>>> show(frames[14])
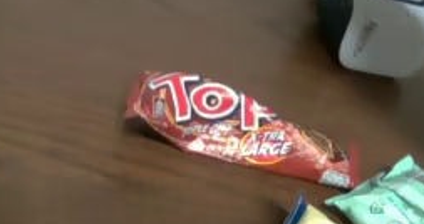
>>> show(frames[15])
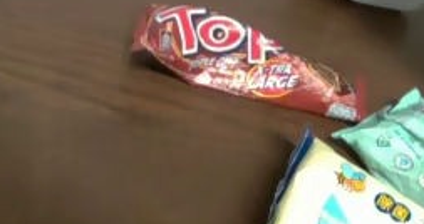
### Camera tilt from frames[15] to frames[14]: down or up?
up

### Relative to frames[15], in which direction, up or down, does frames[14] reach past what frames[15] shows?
up

